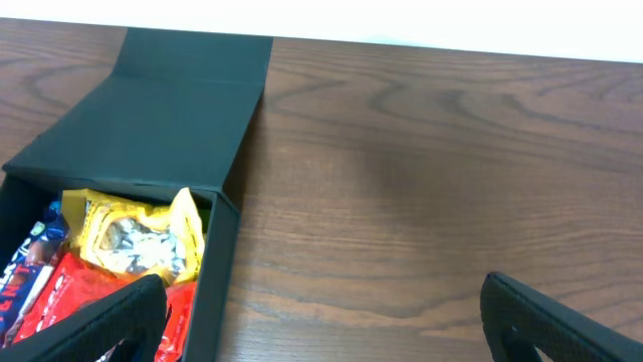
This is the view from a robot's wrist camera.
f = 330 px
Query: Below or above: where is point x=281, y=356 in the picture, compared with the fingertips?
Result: Below
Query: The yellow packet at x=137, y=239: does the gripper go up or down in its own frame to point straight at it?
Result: Down
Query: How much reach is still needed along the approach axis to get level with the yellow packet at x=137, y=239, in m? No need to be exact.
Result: 0.17m
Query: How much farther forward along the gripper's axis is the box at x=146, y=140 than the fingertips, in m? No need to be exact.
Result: 0.24m
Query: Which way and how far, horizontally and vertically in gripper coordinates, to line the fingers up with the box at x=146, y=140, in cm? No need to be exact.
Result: Left by 17cm and down by 3cm
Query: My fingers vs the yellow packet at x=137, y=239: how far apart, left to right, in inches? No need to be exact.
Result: Left by 7in
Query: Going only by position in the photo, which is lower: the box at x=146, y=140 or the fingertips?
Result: The fingertips
